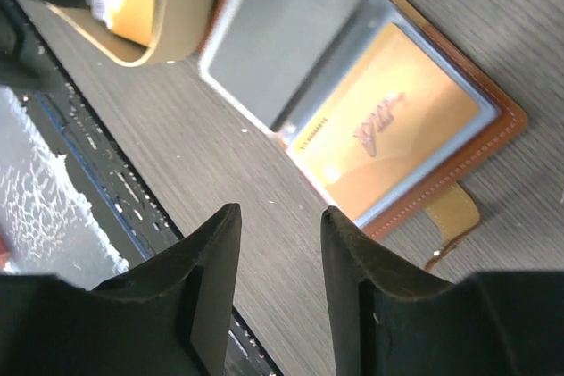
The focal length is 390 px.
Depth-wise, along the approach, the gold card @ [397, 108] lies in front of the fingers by 5 cm.
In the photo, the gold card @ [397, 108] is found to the right of the gripper.
